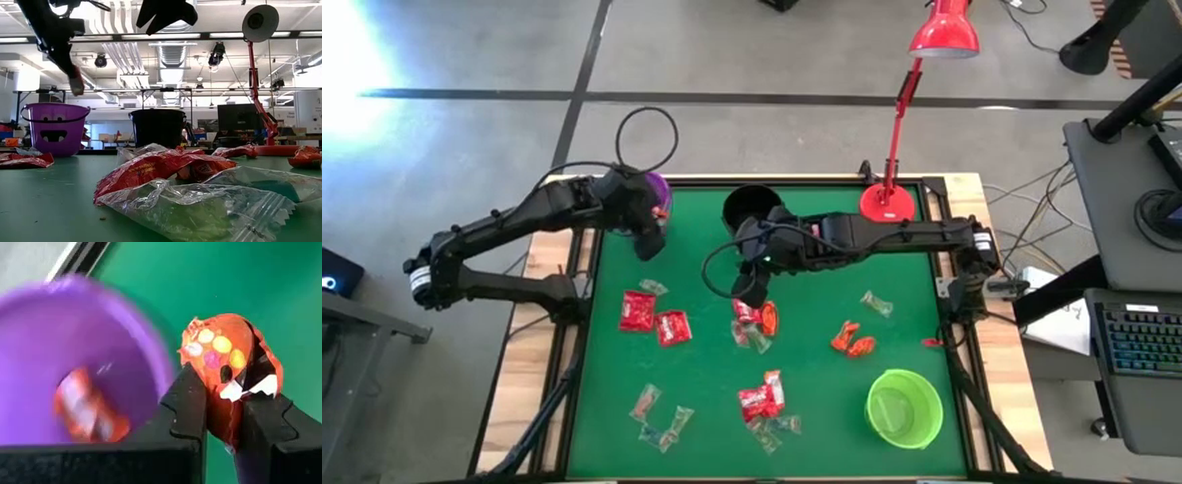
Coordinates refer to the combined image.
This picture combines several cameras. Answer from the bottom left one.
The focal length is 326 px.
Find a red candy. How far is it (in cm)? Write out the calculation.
Pixel: (86, 408)
Edges: (67, 429), (103, 399)
Size in pixels = sqrt((103 - 67)**2 + (429 - 399)**2) = 47 px
Actual size ~ 3.9 cm
Depth = focal length * actual size / size in pixels = 326 * 3.9 / 47 = 27.1 cm
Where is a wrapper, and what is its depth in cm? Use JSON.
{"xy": [222, 394], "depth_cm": 8.4}
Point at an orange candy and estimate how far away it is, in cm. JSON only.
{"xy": [220, 353], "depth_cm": 8.9}
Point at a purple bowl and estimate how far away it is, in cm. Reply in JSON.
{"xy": [35, 377], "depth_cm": 27.3}
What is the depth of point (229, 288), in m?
0.319
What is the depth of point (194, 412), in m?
0.071
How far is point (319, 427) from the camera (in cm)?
6.4
